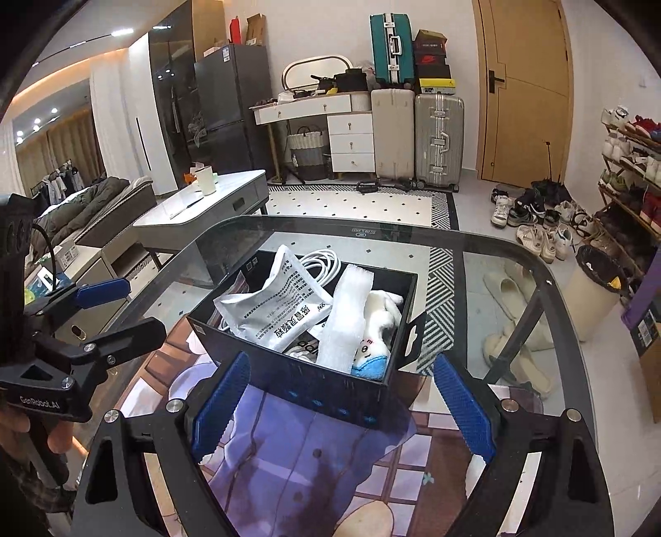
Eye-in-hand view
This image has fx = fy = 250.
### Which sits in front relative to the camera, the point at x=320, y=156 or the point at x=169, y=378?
the point at x=169, y=378

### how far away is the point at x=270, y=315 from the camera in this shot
about 18.7 cm

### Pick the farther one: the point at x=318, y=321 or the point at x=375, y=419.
the point at x=318, y=321

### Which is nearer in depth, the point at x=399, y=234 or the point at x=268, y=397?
the point at x=268, y=397

